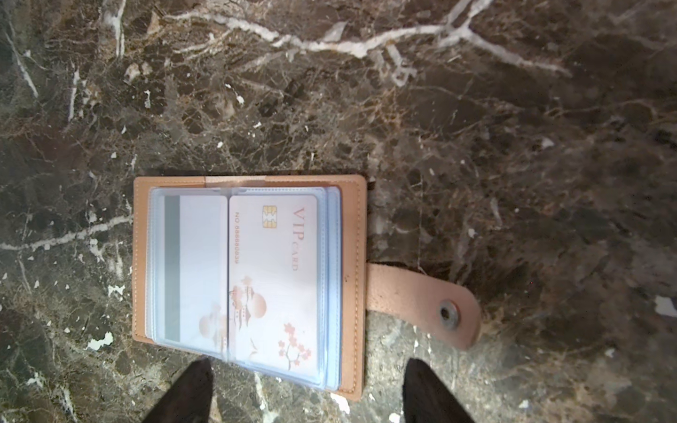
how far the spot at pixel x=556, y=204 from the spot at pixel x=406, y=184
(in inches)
2.3 in
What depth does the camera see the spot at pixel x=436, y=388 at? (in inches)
3.2 in
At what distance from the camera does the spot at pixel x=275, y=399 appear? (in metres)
0.183 m
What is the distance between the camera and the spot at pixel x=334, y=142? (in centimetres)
16.7 cm
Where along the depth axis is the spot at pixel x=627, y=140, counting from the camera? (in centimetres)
13.2 cm
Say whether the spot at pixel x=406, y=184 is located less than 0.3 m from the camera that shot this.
yes
